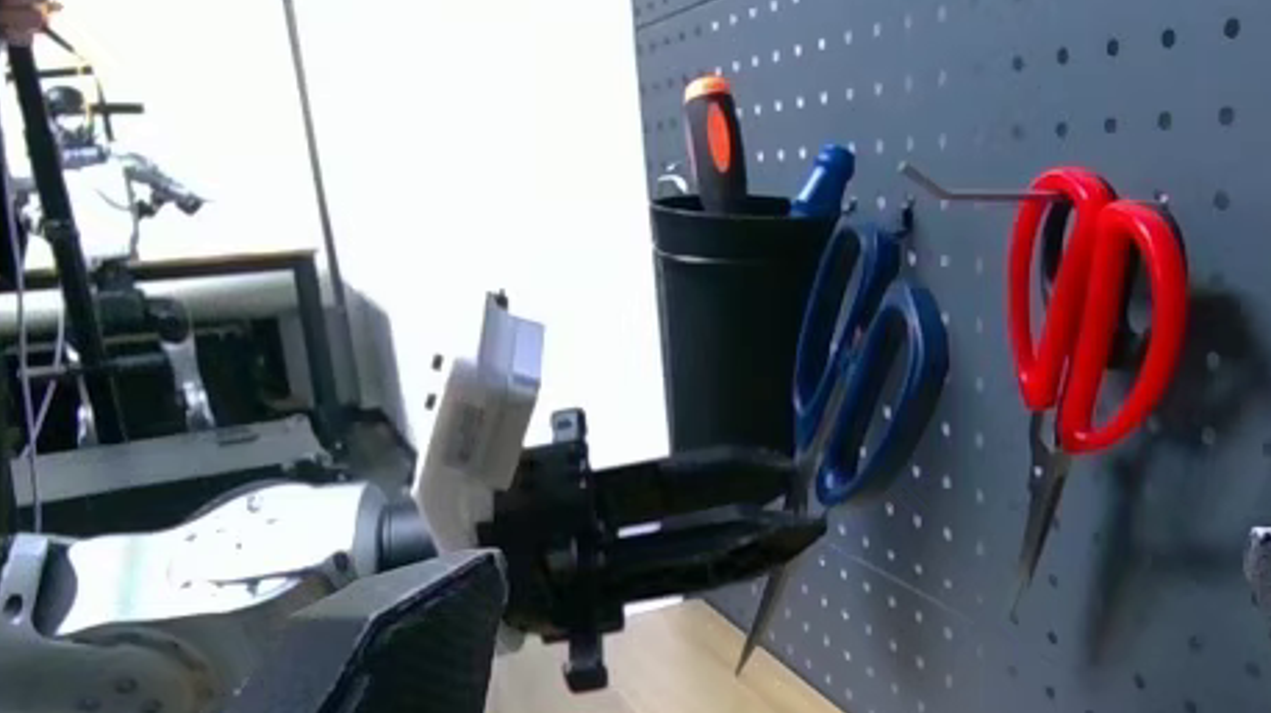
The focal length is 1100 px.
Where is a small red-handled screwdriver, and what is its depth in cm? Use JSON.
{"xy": [714, 123], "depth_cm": 46.3}
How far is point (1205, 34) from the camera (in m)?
0.313
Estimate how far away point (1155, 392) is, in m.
0.325
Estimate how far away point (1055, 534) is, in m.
0.416
